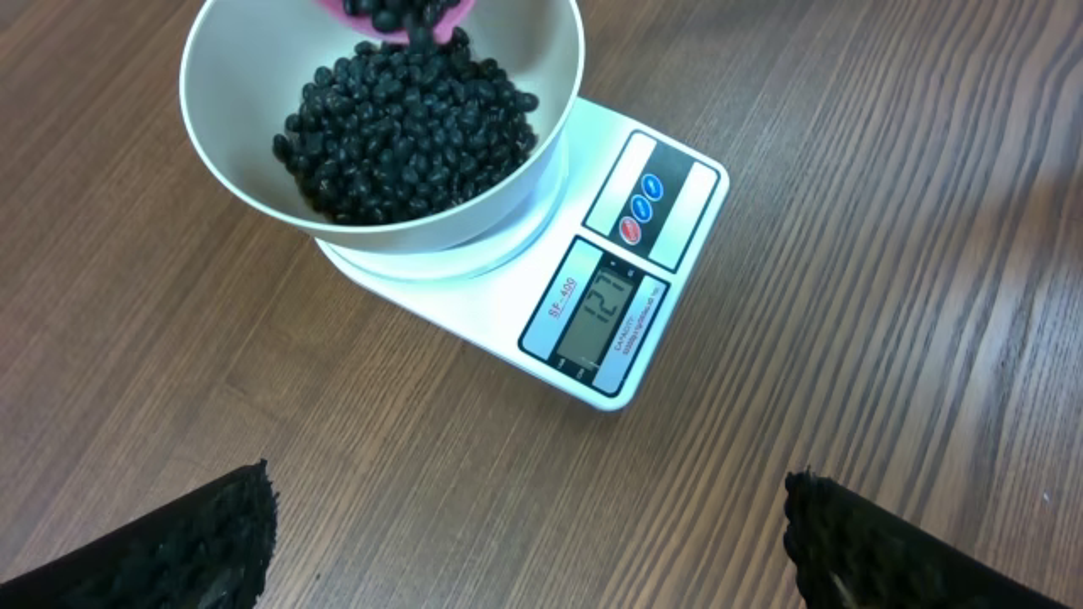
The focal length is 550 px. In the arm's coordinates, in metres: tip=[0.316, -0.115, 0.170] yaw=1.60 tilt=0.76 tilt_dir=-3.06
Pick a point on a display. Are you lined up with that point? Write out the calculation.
Display: at (588, 332)
Going straight down, the gripper lands at: (560, 485)
Error right in the image ~ 0.014 m
Error up in the image ~ 0.074 m
Image right, in the arm's axes = (cos(yaw), sin(yaw)) = (cos(1.60), sin(1.60)) = (-0.029, 1.000)
Image up, in the arm's axes = (-sin(yaw), cos(yaw)) = (-1.000, -0.029)
Move = error right * image right + error up * image up = 0.014 * (-0.029, 1.000) + 0.074 * (-1.000, -0.029) = (-0.074, 0.012) m
Target = tip + move = (0.316, -0.115) + (-0.074, 0.012) = (0.242, -0.103) m
Distance to move = sqrt((-0.074)**2 + 0.012**2) = 0.075 m
Lined up (within 0.02 m)? 0.075 >= 0.02, so no
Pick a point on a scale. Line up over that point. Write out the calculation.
Scale: at (554, 290)
Going straight down, the gripper lands at: (560, 485)
Error right in the image ~ -0.002 m
Error up in the image ~ 0.095 m
Image right, in the arm's axes = (cos(yaw), sin(yaw)) = (cos(1.60), sin(1.60)) = (-0.029, 1.000)
Image up, in the arm's axes = (-sin(yaw), cos(yaw)) = (-1.000, -0.029)
Move = error right * image right + error up * image up = -0.002 * (-0.029, 1.000) + 0.095 * (-1.000, -0.029) = (-0.095, -0.005) m
Target = tip + move = (0.316, -0.115) + (-0.095, -0.005) = (0.221, -0.120) m
Distance to move = sqrt((-0.095)**2 + (-0.005)**2) = 0.095 m
Lined up before moving (within 0.02 m)? 0.095 >= 0.02, so no
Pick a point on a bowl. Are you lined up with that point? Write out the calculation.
Bowl: at (261, 43)
Going straight down, the gripper lands at: (560, 485)
Error right in the image ~ -0.139 m
Error up in the image ~ 0.199 m
Image right, in the arm's axes = (cos(yaw), sin(yaw)) = (cos(1.60), sin(1.60)) = (-0.029, 1.000)
Image up, in the arm's axes = (-sin(yaw), cos(yaw)) = (-1.000, -0.029)
Move = error right * image right + error up * image up = -0.139 * (-0.029, 1.000) + 0.199 * (-1.000, -0.029) = (-0.195, -0.145) m
Target = tip + move = (0.316, -0.115) + (-0.195, -0.145) = (0.121, -0.260) m
Distance to move = sqrt((-0.195)**2 + (-0.145)**2) = 0.243 m
Lined up (within 0.02 m)? 0.243 >= 0.02, so no
